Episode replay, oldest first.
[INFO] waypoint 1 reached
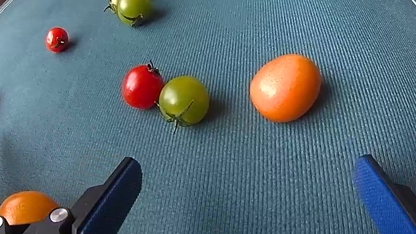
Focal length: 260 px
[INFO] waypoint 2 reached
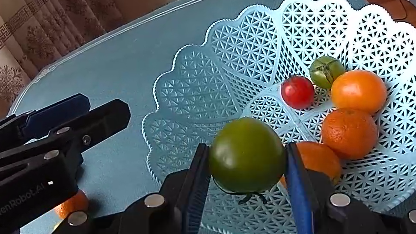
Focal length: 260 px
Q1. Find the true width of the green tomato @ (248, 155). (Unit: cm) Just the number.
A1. 3.3

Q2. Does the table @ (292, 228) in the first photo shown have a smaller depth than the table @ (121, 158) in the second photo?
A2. yes

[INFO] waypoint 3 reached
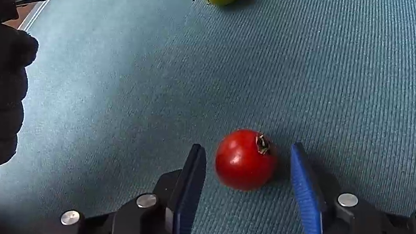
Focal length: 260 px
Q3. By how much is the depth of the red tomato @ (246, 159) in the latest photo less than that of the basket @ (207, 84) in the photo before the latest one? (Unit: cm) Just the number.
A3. 12.7

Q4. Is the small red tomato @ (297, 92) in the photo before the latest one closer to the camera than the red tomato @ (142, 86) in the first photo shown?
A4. no

